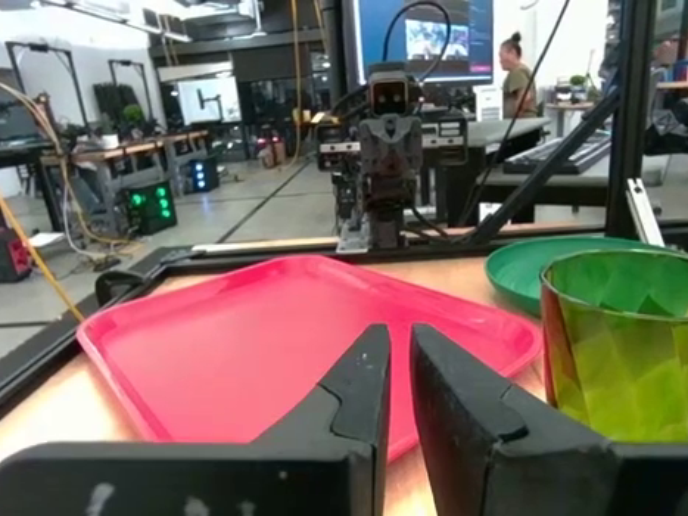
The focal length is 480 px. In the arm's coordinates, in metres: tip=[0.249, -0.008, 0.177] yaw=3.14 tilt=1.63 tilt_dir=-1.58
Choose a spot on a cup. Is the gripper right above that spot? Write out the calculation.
Cup: at (666, 376)
Spot straight below the gripper: below the picture
Gap right in the picture ≈ 0.112 m
Gap up in the picture ≈ 0.073 m
Picture right, in the arm's axes = (cos(yaw), sin(yaw)) = (cos(3.14), sin(3.14)) = (-1.000, 0.002)
Picture up, in the arm's axes = (-sin(yaw), cos(yaw)) = (-0.002, -1.000)
Move = gap right · picture right + gap up · picture up = 0.112 · (-1.000, 0.002) + 0.073 · (-0.002, -1.000) = (-0.112, -0.073) m
Target = tip + move = (0.249, -0.008) + (-0.112, -0.073) = (0.137, -0.081) m
Length of the move = √((-0.112)² + (-0.073)²) = 0.134 m
Lined up (within 0.02 m)? 0.134 ≥ 0.02, so no
